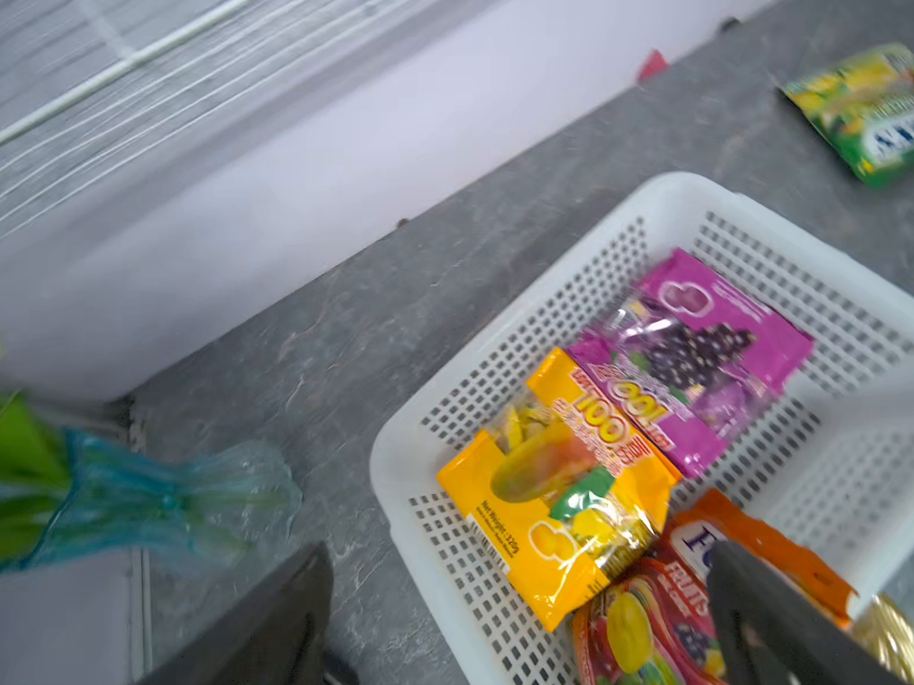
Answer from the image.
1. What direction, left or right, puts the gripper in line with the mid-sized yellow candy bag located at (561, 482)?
right
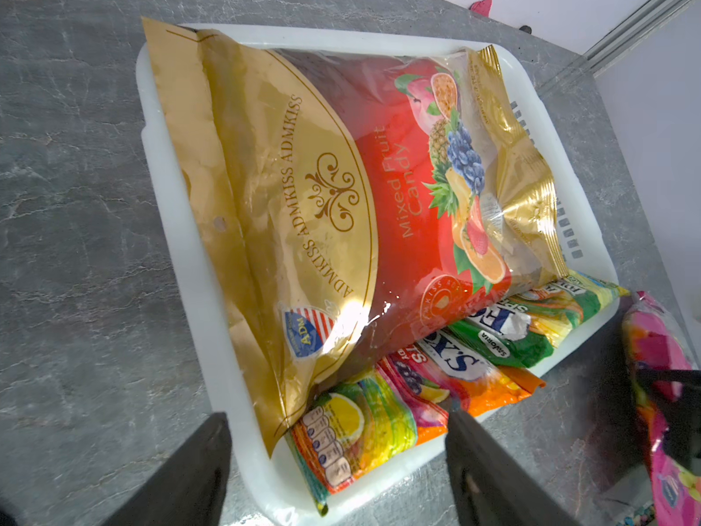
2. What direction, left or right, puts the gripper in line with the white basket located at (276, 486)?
left
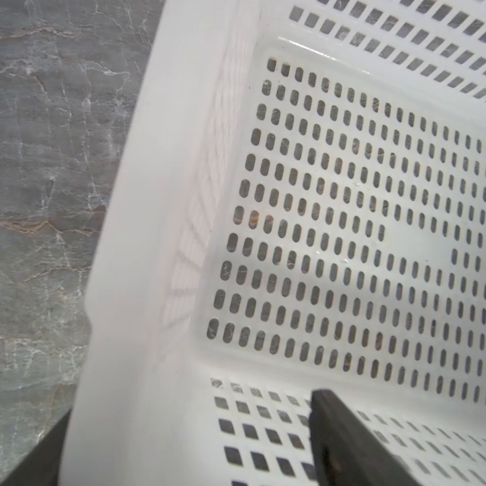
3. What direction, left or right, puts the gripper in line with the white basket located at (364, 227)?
right
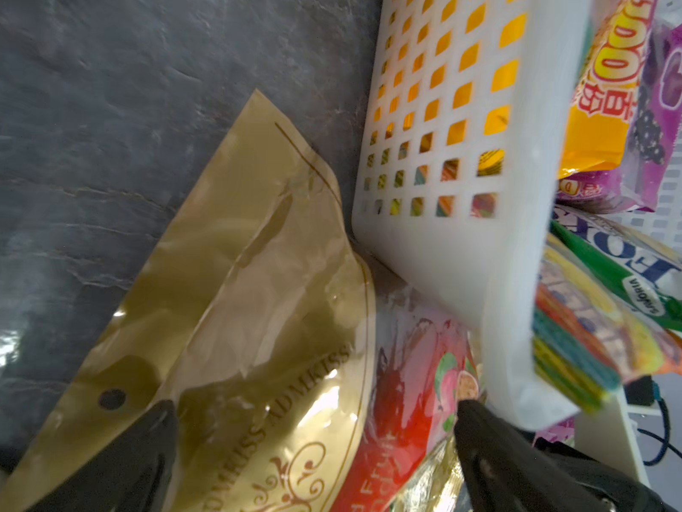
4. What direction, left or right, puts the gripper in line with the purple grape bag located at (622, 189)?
right
